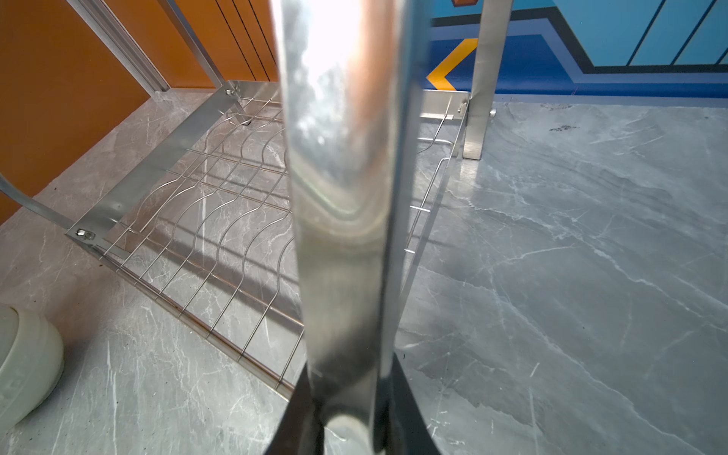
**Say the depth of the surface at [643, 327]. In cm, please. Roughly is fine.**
about 18 centimetres

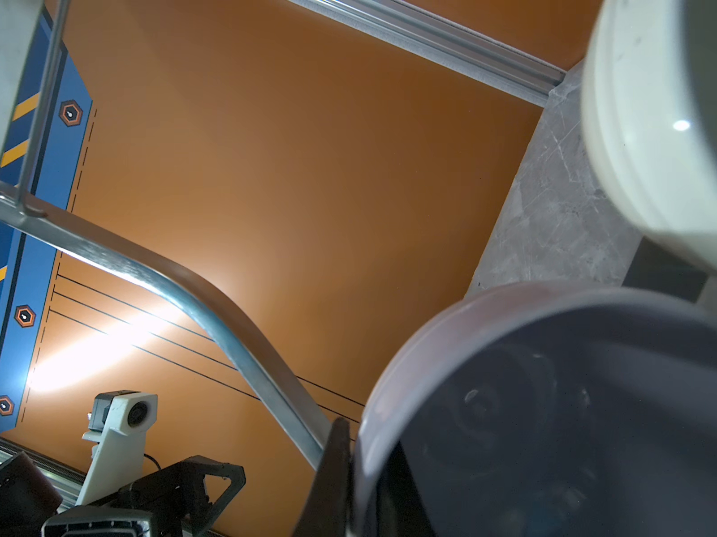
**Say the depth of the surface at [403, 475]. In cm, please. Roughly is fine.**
about 7 centimetres

